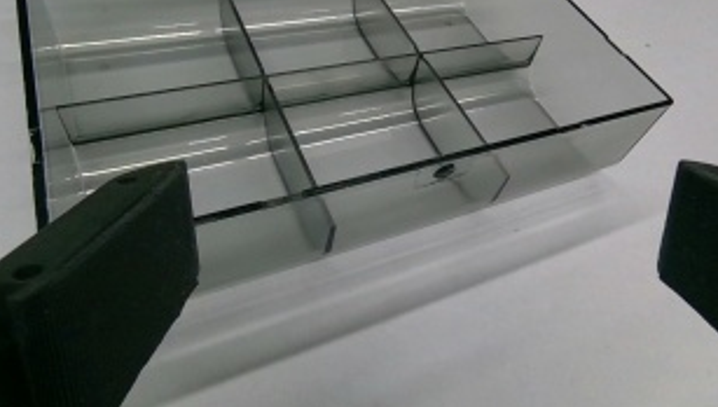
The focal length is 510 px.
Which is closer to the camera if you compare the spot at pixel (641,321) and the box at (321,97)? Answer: the spot at pixel (641,321)
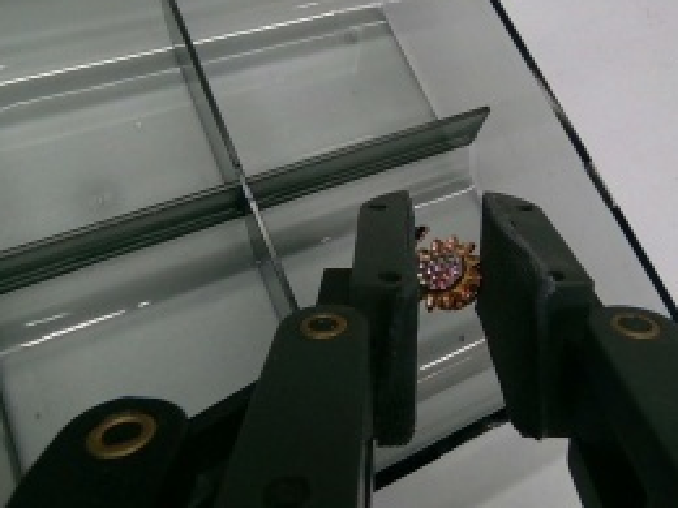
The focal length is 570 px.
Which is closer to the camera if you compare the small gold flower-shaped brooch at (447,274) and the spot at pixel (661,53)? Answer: the small gold flower-shaped brooch at (447,274)
